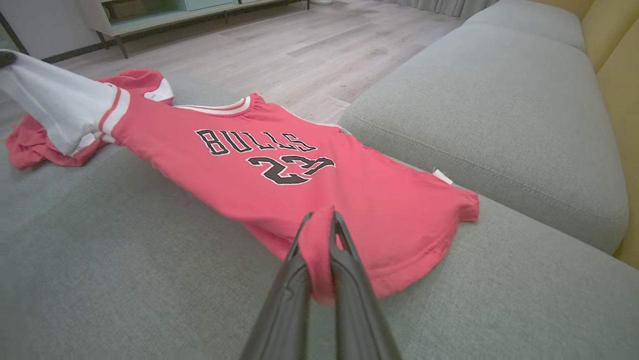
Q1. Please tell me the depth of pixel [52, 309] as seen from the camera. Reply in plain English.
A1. That's 207 millimetres.

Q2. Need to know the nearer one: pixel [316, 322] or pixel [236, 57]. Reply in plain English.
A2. The closer one is pixel [316, 322].

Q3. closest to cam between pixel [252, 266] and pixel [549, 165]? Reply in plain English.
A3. It looks like pixel [252, 266] is nearer.

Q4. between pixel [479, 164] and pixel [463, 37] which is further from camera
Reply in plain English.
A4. That's pixel [463, 37].

